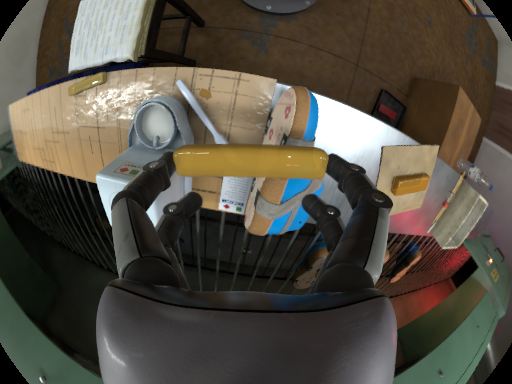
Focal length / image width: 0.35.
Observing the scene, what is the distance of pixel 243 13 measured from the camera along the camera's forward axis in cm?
62.1

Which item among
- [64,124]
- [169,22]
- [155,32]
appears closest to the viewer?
[64,124]

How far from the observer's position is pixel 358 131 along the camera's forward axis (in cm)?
25.2

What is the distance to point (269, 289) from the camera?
3.179ft

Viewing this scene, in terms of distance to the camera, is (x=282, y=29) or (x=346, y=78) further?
(x=346, y=78)

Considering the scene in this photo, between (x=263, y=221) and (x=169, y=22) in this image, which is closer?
(x=263, y=221)

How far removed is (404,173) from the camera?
285 mm

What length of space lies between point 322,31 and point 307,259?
113.3 centimetres

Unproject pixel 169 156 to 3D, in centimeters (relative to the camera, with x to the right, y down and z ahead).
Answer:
(-6.0, -2.5, 11.3)

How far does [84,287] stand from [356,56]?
2103 mm

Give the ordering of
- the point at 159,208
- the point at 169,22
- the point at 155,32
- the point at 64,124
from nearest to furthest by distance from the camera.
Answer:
the point at 159,208
the point at 64,124
the point at 155,32
the point at 169,22

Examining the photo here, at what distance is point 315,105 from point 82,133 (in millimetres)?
445

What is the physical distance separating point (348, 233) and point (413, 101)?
1.383m

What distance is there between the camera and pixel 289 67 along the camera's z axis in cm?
80.4

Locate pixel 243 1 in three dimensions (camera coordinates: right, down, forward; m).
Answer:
(-0.066, -1.003, 0.556)

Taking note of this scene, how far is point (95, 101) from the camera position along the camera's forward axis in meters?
0.210

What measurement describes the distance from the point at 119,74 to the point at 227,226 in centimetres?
76.4

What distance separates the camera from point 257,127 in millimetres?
255

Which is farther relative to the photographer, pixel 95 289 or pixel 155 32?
pixel 95 289

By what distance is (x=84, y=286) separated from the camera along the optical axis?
59.9 cm

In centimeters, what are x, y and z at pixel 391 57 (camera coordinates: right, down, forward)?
(86.5, -85.8, 67.3)

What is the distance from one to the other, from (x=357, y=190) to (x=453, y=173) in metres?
0.539

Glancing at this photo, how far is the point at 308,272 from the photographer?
537 mm
